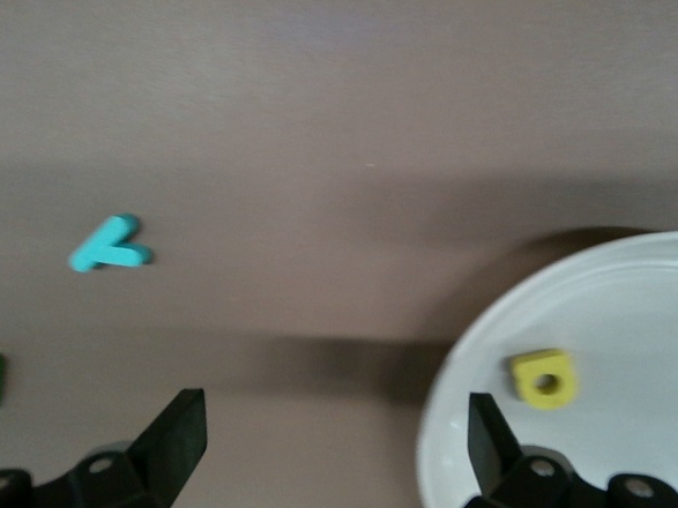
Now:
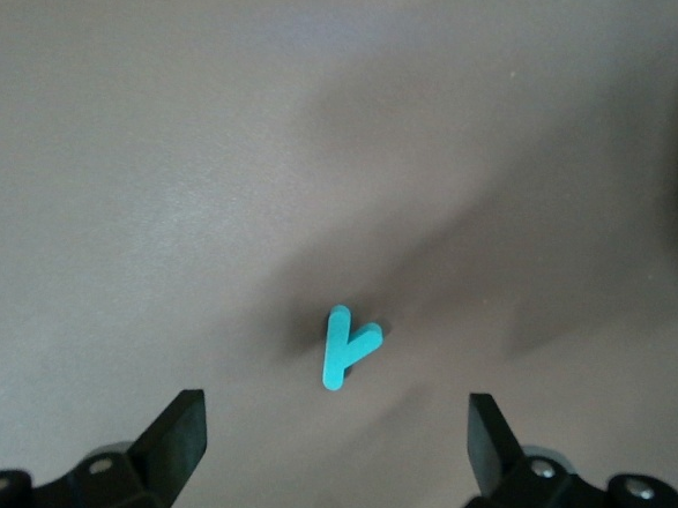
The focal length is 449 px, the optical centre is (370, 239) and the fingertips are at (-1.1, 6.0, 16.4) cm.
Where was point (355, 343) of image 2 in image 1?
[116, 250]
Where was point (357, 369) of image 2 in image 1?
[109, 270]
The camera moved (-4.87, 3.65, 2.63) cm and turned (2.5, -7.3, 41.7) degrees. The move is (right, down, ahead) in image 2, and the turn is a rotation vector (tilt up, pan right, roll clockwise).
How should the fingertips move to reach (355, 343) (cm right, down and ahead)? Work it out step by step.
In image 1: (116, 250)
Lens distortion: small
Without the rotation = (116, 250) rotated by (-2.5, 7.3, -41.7) degrees = (254, 407)
Parallax in x = 254 − 355 = -101 px
Pixels from centre = 254 − 370 = -116 px
Depth = (focal length × move right − pixels from centre × move ahead) ÷ parallax = (449 × (-4.87) − (-116) × 2.63) ÷ (-101) = (-2186.63 − (-305.08)) ÷ (-101) = -1881.55 ÷ (-101) = 18.6 cm
Right of the camera = (x − centre x) × depth ÷ focal length = (355 − 370) × 18.6 ÷ 449 = -0.6 cm
Down from the camera = (y − centre y) × depth ÷ focal length = (343 − 239) × 18.6 ÷ 449 = 4.3 cm
From the fingertips = (right, down, depth) − fingertips = (-0.6, 4.3, 18.6) − (-1.1, 6.0, 16.4) = (0.5, -1.7, 2.2) cm
Between the fingers? no
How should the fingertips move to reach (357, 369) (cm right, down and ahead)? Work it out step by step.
In image 1: (109, 270)
Lens distortion: small
Without the rotation = (109, 270) rotated by (-2.5, 7.3, -41.7) degrees = (261, 426)
Parallax in x = 261 − 357 = -96 px
Pixels from centre = 261 − 370 = -109 px
Depth = (focal length × move right − pixels from centre × move ahead) ÷ parallax = (449 × (-4.87) − (-109) × 2.63) ÷ (-96) = (-2186.63 − (-286.67)) ÷ (-96) = -1899.96 ÷ (-96) = 19.8 cm
Right of the camera = (x − centre x) × depth ÷ focal length = (357 − 370) × 19.8 ÷ 449 = -0.6 cm
Down from the camera = (y − centre y) × depth ÷ focal length = (369 − 239) × 19.8 ÷ 449 = 5.7 cm
From the fingertips = (right, down, depth) − fingertips = (-0.6, 5.7, 19.8) − (-1.1, 6.0, 16.4) = (0.5, -0.3, 3.4) cm
Between the fingers? no
